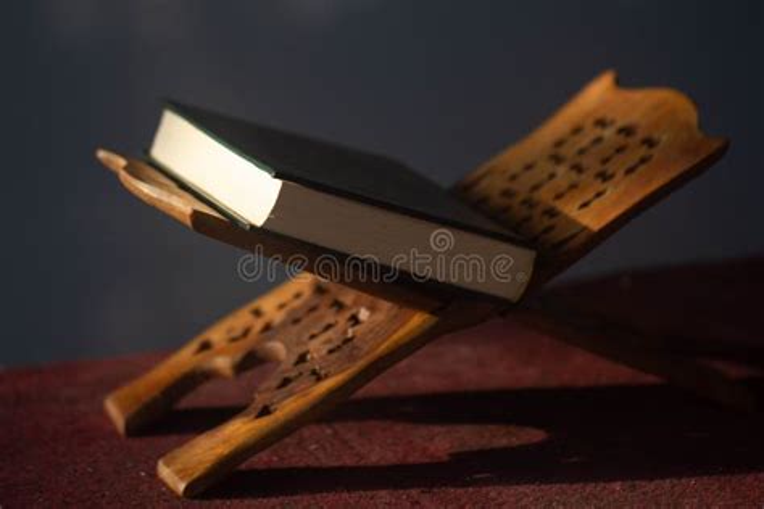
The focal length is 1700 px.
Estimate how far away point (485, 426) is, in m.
0.993
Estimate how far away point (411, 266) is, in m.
0.898
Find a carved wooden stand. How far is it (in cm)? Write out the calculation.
Location: (403, 319)
Edge pixels: (108, 411), (722, 145)
Apparent size = sqrt((722 - 108)**2 + (411 - 145)**2) = 669 px
Real size ~ 38.2 cm
Distance from the camera = focal length * real size / apparent size = 1700 * 38.2 / 669 = 97.1 cm
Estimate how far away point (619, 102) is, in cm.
105.8
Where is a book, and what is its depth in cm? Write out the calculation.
Location: (339, 202)
Edge pixels: (155, 134), (529, 273)
Apparent size = sqrt((529 - 155)**2 + (273 - 134)**2) = 399 px
Real size ~ 21.1 cm
Distance from the camera = focal length * real size / apparent size = 1700 * 21.1 / 399 = 89.9 cm
